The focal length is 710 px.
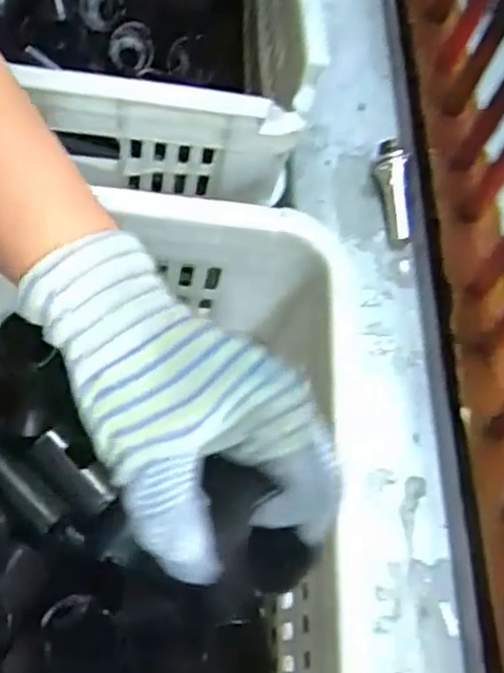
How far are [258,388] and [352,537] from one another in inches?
8.64

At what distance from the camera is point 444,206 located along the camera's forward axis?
554 millimetres

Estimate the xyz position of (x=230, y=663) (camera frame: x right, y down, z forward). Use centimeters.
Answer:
(-1.3, 20.1, 42.2)

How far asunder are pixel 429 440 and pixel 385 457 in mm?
33

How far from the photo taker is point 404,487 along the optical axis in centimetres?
45.3

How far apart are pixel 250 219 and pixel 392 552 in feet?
0.712

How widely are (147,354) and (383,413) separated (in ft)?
0.845

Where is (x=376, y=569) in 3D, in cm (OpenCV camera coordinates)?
(7.5, 14.2, 42.6)

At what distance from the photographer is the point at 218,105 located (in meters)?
0.440

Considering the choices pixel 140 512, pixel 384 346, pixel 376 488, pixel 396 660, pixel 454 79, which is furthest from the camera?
pixel 454 79

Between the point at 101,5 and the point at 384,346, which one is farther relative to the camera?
the point at 101,5

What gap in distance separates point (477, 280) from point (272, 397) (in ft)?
0.947

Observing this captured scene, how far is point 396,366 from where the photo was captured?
49.3 cm

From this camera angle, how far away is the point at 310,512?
258 millimetres

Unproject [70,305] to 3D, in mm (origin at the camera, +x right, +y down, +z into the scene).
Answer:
(-67, -11, 260)

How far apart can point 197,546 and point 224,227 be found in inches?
7.84

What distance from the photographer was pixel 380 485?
45.1cm

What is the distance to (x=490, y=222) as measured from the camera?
0.520 m

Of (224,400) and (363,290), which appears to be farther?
(363,290)

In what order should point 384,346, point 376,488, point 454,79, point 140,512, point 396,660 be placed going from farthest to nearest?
point 454,79 > point 384,346 > point 376,488 > point 396,660 > point 140,512

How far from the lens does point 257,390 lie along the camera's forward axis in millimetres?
252

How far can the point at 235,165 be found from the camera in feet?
1.637

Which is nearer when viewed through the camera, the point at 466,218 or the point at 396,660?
the point at 396,660
